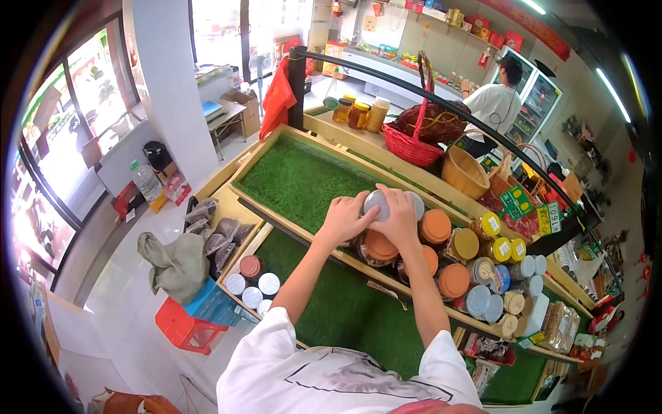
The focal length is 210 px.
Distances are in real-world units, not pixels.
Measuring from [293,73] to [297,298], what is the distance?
68.1cm

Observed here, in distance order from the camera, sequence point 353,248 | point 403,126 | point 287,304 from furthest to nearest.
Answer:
point 403,126 > point 353,248 > point 287,304

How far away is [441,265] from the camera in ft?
1.788

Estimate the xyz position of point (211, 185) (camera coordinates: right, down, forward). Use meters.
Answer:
(-0.778, -0.142, 1.149)

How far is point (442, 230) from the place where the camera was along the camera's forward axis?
53.6 centimetres

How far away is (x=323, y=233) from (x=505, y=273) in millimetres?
610

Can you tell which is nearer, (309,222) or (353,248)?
(353,248)

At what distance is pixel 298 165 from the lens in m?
0.745

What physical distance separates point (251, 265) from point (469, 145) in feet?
5.974

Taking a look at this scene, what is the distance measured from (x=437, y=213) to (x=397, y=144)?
29.9cm

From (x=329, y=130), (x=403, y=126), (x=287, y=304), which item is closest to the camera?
(x=287, y=304)

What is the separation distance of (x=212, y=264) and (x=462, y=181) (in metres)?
1.157

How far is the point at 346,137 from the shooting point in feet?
2.639

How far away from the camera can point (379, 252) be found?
0.520m

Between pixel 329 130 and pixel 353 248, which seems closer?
pixel 353 248

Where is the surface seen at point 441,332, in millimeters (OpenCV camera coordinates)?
(225, 266, 350)

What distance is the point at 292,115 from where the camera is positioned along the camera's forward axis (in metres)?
0.748

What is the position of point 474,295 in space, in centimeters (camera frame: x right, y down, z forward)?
(38.4, 24.4, 45.8)

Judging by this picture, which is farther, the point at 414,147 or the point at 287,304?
the point at 414,147

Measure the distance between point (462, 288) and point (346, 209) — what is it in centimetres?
38.6

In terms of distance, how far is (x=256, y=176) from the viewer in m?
0.719

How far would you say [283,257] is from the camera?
965mm

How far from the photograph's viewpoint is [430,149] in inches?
26.65
